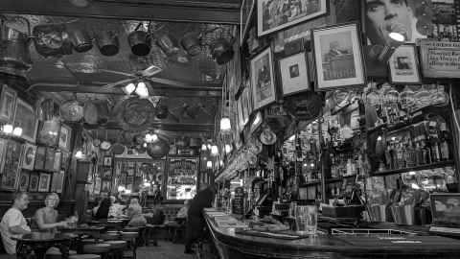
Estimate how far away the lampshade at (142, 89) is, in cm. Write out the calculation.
Endpoints: (142, 81), (142, 97)
Physical size ≈ 30.2 cm
Apparent size = 97 - 81 = 16 px
Focal length ≈ 320 px
Depth = focal length × physical size / apparent size = 320 × 30.2 / 16 = 604.0 cm
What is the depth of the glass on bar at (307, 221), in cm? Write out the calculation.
Endpoints: (310, 205), (310, 234)
Physical size ≈ 16.3 cm
Apparent size = 234 - 205 = 29 px
Depth = focal length × physical size / apparent size = 320 × 16.3 / 29 = 179.9 cm
